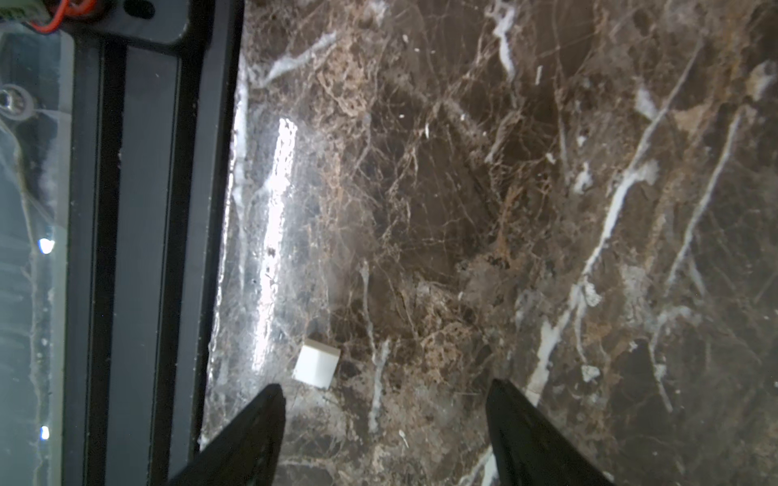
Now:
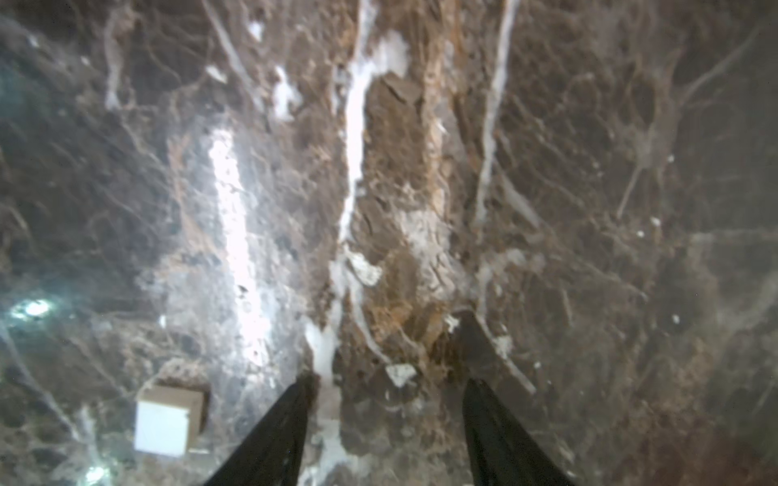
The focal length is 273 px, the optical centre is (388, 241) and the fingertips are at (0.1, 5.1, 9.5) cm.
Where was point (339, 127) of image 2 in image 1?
[606, 205]
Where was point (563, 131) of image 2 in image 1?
[734, 240]
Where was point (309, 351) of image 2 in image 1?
[539, 340]
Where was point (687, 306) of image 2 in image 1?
out of view
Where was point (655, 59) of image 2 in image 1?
out of view
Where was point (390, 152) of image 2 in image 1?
[630, 226]
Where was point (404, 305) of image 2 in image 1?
[607, 325]
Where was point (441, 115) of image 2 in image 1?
[666, 212]
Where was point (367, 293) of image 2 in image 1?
[588, 311]
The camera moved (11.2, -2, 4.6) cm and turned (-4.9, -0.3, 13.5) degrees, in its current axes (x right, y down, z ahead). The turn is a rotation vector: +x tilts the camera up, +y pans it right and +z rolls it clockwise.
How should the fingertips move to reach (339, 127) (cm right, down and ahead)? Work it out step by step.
Match in image 1: (606, 205)
Lens distortion: small
Without the rotation = (606, 205) rotated by (4.9, 0.3, -13.5) degrees = (596, 129)
Parallax in x = 596 − 339 = 257 px
Pixels from centre = 596 − 388 = 208 px
Depth = (focal length × move right − pixels from centre × move ahead) / parallax = (273 × 11.2 − 208 × 4.6) / 257 = (3057.6 − 956.8) / 257 = 2100.8 / 257 = 8.2 cm
Right of the camera ≈ -1.5 cm
Down from the camera ≈ -3.2 cm
From the fingertips = (right, down, depth) − fingertips = (-1.5, -3.2, 8.2) − (0.1, 5.1, 9.5) = (-1.6, -8.3, -1.3) cm
Would closing now pinch that exact spot? no
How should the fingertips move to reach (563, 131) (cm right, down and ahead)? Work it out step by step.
Match in image 1: (734, 240)
Lens distortion: small
Without the rotation = (734, 240) rotated by (4.9, 0.3, -13.5) degrees = (731, 134)
Parallax in x = 731 − 563 = 168 px
Pixels from centre = 731 − 388 = 343 px
Depth = (focal length × move right − pixels from centre × move ahead) / parallax = (273 × 11.2 − 343 × 4.6) / 168 = (3057.6 − 1577.8) / 168 = 1479.8 / 168 = 8.8 cm
Right of the camera ≈ 5.7 cm
Down from the camera ≈ -3.3 cm
From the fingertips = (right, down, depth) − fingertips = (5.7, -3.3, 8.8) − (0.1, 5.1, 9.5) = (5.6, -8.4, -0.7) cm
Would closing now pinch that exact spot? no
